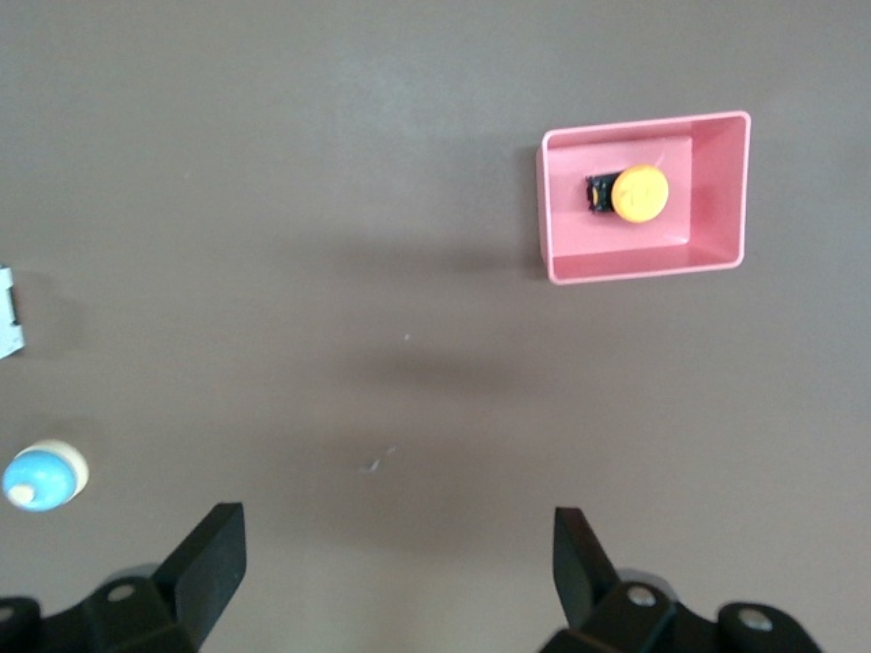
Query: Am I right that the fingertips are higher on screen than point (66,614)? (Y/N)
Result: Y.
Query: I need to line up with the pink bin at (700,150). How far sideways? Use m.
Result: Right 0.224m.
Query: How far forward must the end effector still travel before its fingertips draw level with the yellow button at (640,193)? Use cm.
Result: Around 21.4cm.
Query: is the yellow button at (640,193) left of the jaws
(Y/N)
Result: N.
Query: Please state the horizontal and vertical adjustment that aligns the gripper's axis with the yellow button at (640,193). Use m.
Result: Right 0.152m / up 0.129m.
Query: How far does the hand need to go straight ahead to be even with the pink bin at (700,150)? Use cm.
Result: Around 27.8cm.
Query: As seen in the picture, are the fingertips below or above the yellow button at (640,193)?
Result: Below.
